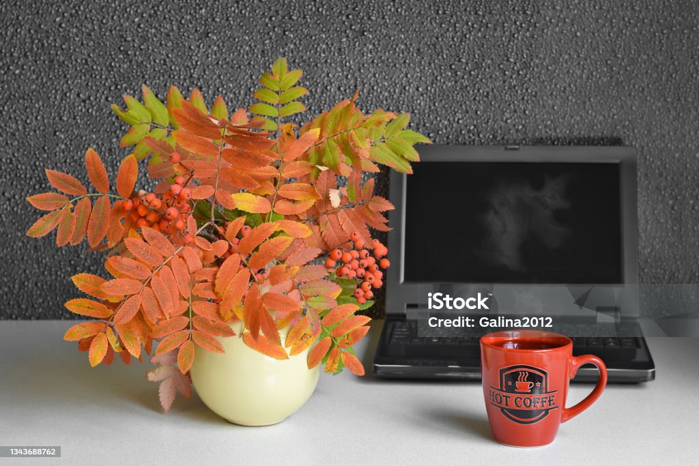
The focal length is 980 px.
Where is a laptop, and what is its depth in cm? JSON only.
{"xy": [514, 256], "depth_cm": 121.1}
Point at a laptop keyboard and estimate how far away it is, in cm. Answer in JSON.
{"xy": [411, 338], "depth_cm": 109.2}
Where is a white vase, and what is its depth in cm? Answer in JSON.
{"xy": [252, 382], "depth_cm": 88.1}
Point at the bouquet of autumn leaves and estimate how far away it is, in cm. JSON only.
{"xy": [231, 229], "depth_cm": 84.1}
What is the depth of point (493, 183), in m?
1.22
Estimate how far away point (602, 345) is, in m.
1.06
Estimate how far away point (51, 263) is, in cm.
129.4
